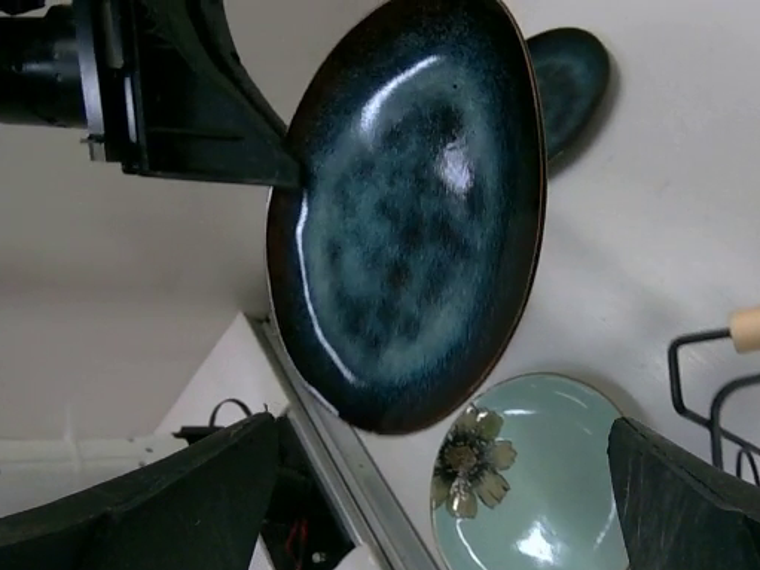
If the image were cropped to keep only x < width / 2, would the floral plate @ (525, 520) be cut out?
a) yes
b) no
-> a) yes
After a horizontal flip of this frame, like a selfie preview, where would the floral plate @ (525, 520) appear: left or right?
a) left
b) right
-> a) left
